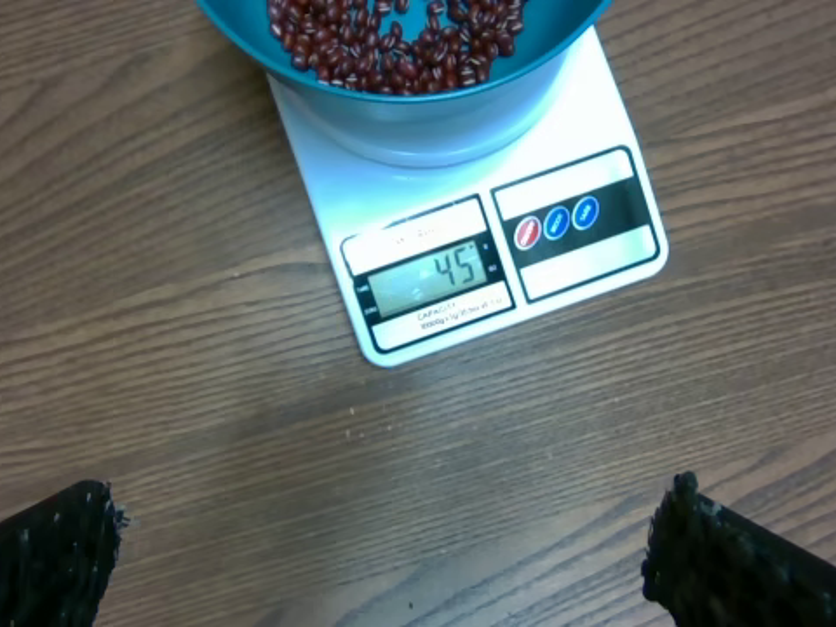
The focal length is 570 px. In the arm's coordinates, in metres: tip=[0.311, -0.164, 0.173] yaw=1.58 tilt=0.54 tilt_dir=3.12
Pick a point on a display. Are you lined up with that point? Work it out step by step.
Display: pixel (444, 272)
Going straight down, the gripper lands at: (385, 417)
Gap right in the image: about 0.027 m
Gap up in the image: about 0.068 m
Image right, in the arm's axes = (cos(yaw), sin(yaw)) = (cos(1.58), sin(1.58)) = (-0.009, 1.000)
Image up, in the arm's axes = (-sin(yaw), cos(yaw)) = (-1.000, -0.009)
Move = gap right * image right + gap up * image up = 0.027 * (-0.009, 1.000) + 0.068 * (-1.000, -0.009) = (-0.068, 0.026) m
Goal = tip + move = (0.311, -0.164) + (-0.068, 0.026) = (0.243, -0.138) m
Distance to move = sqrt((-0.068)^2 + 0.026^2) = 0.073 m
Lined up (within 0.02 m)? 0.073 >= 0.02, so no
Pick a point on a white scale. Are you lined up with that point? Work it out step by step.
White scale: pixel (474, 244)
Going straight down, the gripper lands at: (385, 417)
Gap right in the image: about 0.040 m
Gap up in the image: about 0.081 m
Image right, in the arm's axes = (cos(yaw), sin(yaw)) = (cos(1.58), sin(1.58)) = (-0.009, 1.000)
Image up, in the arm's axes = (-sin(yaw), cos(yaw)) = (-1.000, -0.009)
Move = gap right * image right + gap up * image up = 0.040 * (-0.009, 1.000) + 0.081 * (-1.000, -0.009) = (-0.081, 0.039) m
Goal = tip + move = (0.311, -0.164) + (-0.081, 0.039) = (0.230, -0.125) m
Distance to move = sqrt((-0.081)^2 + 0.039^2) = 0.090 m
Lined up (within 0.02 m)? 0.090 >= 0.02, so no
